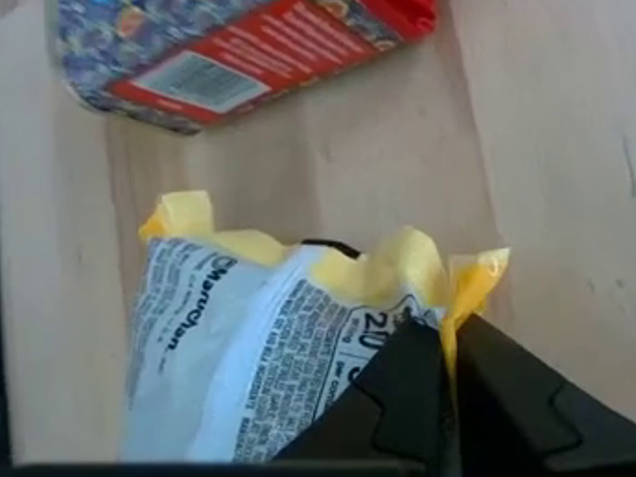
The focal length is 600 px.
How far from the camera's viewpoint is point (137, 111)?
16.0 cm

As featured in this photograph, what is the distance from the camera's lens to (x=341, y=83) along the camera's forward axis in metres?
0.16

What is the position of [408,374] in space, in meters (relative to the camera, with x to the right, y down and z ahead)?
(0.012, 0.018, 0.078)

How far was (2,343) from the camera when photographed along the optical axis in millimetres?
233

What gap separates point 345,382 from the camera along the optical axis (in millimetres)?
108

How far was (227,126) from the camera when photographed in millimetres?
181

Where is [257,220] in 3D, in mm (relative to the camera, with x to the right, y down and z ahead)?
(-16, -5, 172)

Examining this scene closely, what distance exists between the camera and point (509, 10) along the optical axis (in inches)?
5.33

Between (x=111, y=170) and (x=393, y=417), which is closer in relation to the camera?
(x=393, y=417)

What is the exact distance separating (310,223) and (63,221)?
10.3 centimetres

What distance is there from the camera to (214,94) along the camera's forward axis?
6.18 inches

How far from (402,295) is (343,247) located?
4.2cm

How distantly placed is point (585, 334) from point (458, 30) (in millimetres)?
77

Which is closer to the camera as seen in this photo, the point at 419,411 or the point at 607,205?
the point at 419,411

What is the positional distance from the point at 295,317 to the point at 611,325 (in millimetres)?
65

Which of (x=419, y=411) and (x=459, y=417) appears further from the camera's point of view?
(x=459, y=417)

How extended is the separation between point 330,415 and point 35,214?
0.627 ft

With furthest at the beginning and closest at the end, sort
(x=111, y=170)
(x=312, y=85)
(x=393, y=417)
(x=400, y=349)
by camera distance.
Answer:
(x=111, y=170)
(x=312, y=85)
(x=400, y=349)
(x=393, y=417)

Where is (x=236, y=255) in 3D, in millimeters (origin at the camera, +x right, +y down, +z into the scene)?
(-17, 4, 135)

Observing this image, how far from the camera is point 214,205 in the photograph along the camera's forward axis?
18.2 centimetres

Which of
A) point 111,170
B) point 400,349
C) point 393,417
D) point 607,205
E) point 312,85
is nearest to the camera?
point 393,417

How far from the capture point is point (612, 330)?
11.7 centimetres

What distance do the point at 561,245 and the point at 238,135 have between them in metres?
0.10
